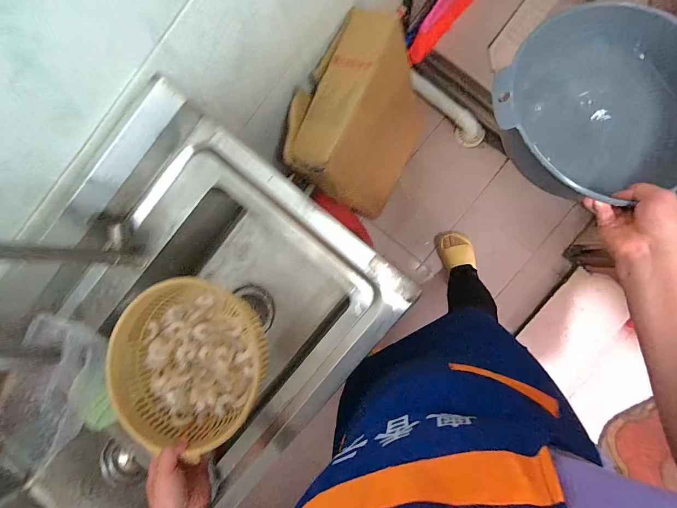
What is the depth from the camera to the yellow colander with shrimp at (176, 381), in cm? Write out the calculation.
Opposite edges: (192, 276), (192, 464)
Real span parallel to the image plane ≈ 29.4 cm
Apparent span = 464 - 276 = 188 px
Focal length ≈ 320 px
Depth = focal length × real span / apparent span = 320 × 29.4 / 188 = 50.0 cm
